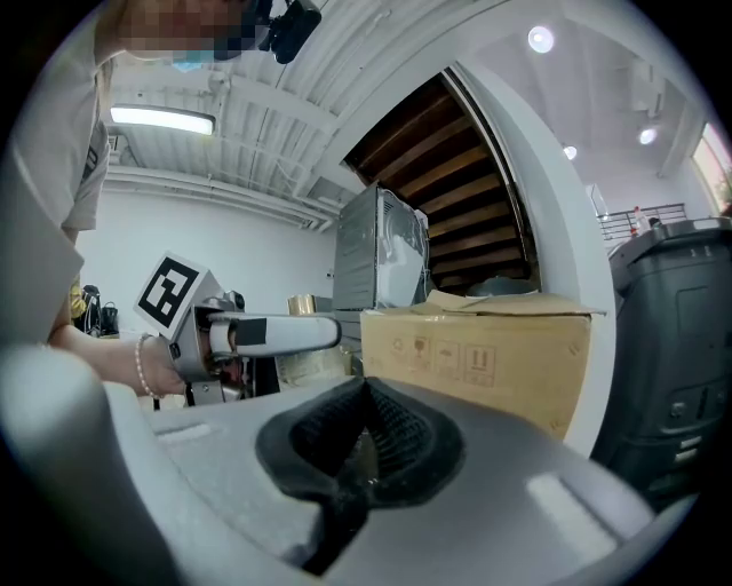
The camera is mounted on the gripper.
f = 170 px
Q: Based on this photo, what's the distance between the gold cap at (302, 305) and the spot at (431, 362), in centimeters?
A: Somewhere around 27.7 cm.
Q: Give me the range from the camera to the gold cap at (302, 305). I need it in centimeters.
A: Somewhere near 16.4 cm.
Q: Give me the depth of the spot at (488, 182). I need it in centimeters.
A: About 118.0 cm from the camera.
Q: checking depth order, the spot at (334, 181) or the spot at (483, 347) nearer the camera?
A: The closer one is the spot at (483, 347).
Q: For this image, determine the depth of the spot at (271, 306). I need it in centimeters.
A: It's 218.5 cm away.
